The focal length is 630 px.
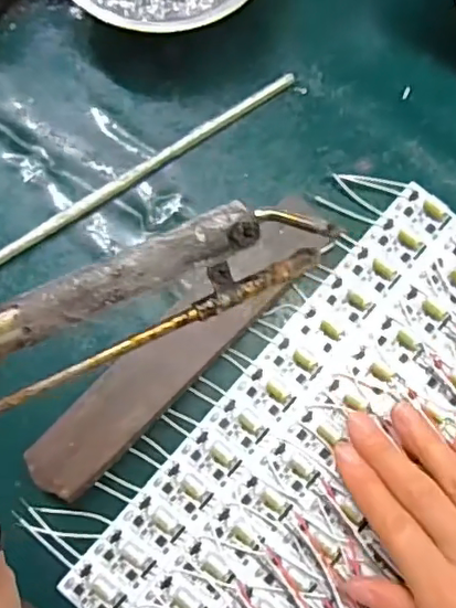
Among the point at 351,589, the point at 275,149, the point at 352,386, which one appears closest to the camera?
the point at 351,589

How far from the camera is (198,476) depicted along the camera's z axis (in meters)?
0.32

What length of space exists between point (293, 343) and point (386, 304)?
2.21 inches

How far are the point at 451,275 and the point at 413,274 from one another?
2.0 centimetres

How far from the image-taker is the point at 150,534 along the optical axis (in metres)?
0.31

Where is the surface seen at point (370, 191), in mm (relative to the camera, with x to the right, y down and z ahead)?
(79, -61, 360)

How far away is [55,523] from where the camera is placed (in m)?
0.31

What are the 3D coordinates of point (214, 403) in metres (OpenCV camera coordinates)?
(-0.007, 0.054, 0.329)

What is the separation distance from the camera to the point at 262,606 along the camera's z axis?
0.970 ft

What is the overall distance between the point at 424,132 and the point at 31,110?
224mm

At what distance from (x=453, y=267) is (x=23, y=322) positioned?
26.3 centimetres

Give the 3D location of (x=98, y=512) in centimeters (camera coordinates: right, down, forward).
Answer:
(-6.6, 10.8, 31.0)

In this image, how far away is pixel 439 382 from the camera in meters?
0.33

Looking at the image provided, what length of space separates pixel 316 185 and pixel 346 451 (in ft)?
0.49

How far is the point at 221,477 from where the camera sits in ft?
1.04

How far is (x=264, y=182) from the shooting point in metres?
0.36

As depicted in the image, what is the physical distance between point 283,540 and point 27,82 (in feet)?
0.96

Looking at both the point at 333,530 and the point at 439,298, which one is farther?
the point at 439,298

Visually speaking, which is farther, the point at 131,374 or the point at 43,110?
the point at 43,110

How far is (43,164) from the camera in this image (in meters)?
0.37

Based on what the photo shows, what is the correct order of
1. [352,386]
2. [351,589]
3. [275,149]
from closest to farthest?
1. [351,589]
2. [352,386]
3. [275,149]

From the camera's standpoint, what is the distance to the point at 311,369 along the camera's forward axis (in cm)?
33.3

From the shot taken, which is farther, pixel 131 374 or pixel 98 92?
pixel 98 92
